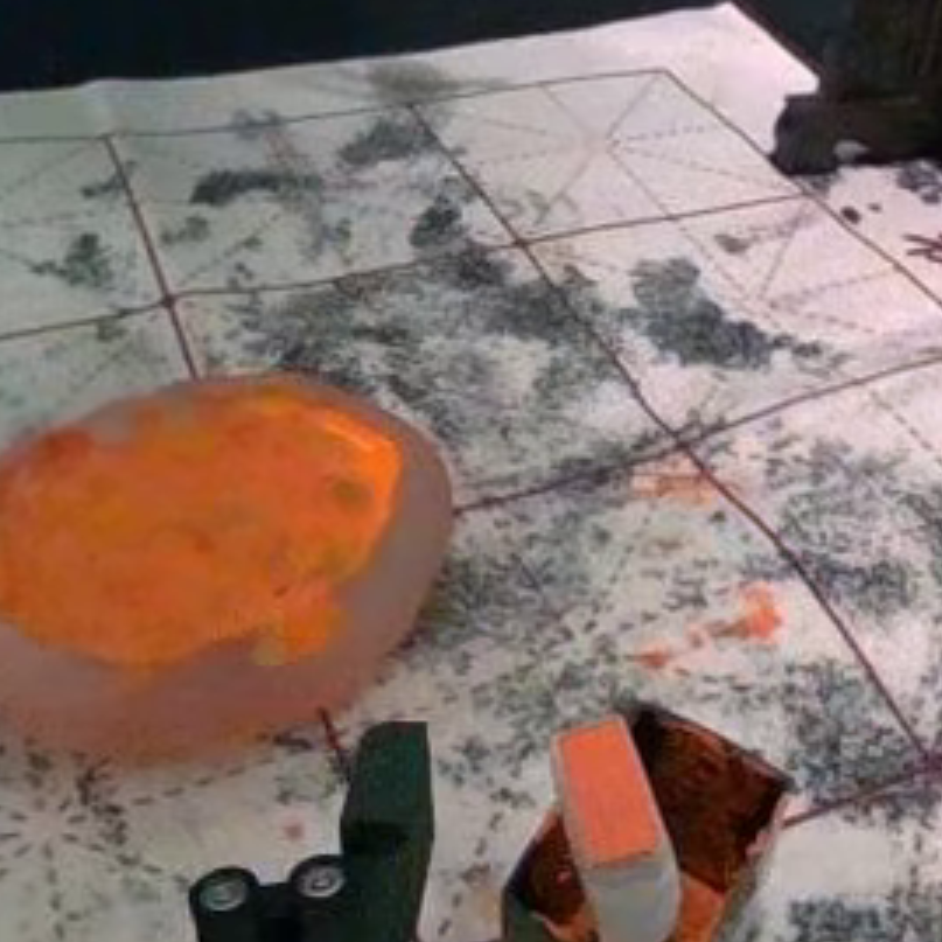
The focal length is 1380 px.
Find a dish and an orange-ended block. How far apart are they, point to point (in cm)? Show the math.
Dish: at (190, 562), depth ≈ 26.4 cm
Orange-ended block: at (618, 831), depth ≈ 15.4 cm
Offset in the image plane ≈ 8.5 cm
Depth offset = 26.4 − 15.4 = 11.0 cm
Straight-line distance = √(offset in the image plane² + depth offset²) = √(8.5² + 11.0²) = 13.9 cm
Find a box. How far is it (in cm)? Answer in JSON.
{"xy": [733, 807], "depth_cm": 20.4}
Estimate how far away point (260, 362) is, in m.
0.339
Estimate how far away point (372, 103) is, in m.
0.467
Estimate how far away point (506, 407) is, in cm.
33.5
